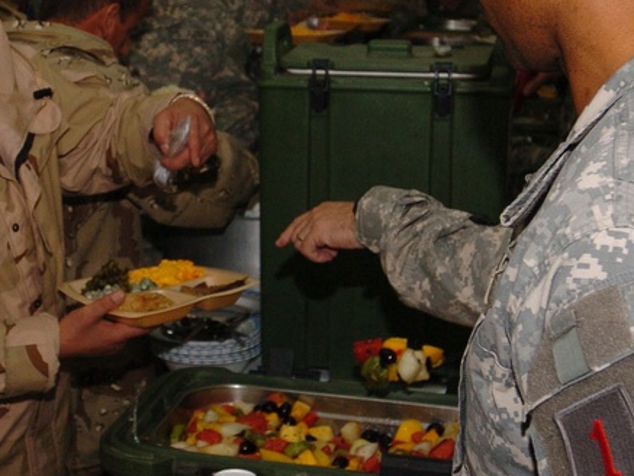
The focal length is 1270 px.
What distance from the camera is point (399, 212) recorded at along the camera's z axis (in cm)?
230

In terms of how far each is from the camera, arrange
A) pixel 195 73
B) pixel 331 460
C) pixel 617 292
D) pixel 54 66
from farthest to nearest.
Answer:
pixel 195 73, pixel 54 66, pixel 331 460, pixel 617 292

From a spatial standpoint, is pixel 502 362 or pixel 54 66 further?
pixel 54 66

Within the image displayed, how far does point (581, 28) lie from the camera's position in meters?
1.24

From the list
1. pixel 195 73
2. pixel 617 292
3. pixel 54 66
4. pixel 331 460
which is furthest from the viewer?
pixel 195 73

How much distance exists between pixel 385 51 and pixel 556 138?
74cm

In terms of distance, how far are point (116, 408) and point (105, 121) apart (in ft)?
2.90

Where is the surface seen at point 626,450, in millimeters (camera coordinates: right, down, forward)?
(245, 168, 1061)

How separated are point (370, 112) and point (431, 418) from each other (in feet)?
2.48

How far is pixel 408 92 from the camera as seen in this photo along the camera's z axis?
292 cm

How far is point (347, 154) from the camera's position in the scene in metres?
2.96

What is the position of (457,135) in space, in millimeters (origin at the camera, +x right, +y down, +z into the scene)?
(318, -234, 2933)

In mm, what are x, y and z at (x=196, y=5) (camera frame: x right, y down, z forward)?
(-433, -841, 4549)

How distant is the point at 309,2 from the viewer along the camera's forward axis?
208 inches

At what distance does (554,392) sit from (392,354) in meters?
1.53

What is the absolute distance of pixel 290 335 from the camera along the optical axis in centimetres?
306

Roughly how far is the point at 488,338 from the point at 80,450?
86.9 inches

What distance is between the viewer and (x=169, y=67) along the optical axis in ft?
14.8

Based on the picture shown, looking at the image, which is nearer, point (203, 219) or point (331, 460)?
point (331, 460)

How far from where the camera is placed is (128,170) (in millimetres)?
2731

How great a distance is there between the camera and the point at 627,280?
108 cm

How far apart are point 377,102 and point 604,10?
1722mm

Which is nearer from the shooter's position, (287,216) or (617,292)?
(617,292)
